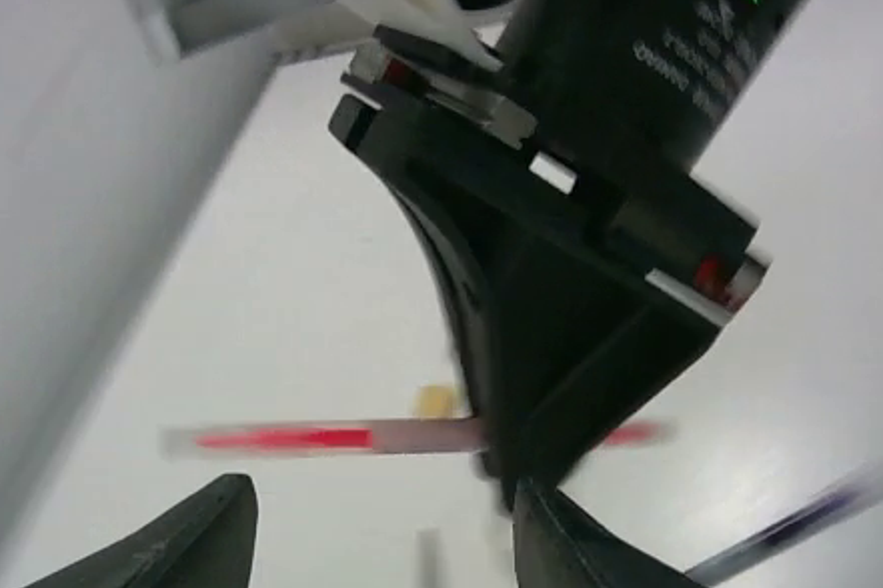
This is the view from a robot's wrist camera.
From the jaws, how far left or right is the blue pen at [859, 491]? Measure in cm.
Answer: 22.8 right
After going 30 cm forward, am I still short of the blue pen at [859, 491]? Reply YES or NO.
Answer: NO.
